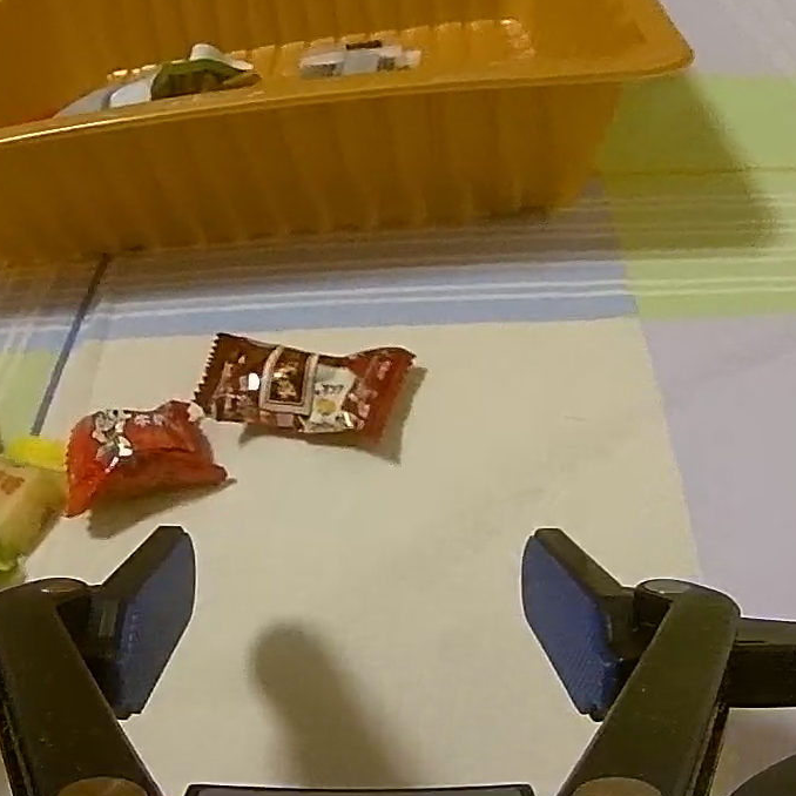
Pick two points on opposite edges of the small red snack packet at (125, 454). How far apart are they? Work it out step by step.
Actual size ≈ 3.6 cm
Edge pixels: (67, 467), (205, 438)
Size in the image = √((205 − 67)² + (467 − 438)²) = 141 px
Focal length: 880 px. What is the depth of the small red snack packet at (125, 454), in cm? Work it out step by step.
Depth = focal length × actual size / size in the image = 880 × 3.6 / 141 = 22.5 cm
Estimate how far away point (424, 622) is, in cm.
18.0
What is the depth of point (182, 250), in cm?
29.4
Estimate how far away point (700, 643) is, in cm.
8.1
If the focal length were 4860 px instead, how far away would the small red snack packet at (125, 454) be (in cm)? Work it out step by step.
Depth = focal length × actual size / size in the image = 4860 × 3.6 / 141 = 124.1 cm
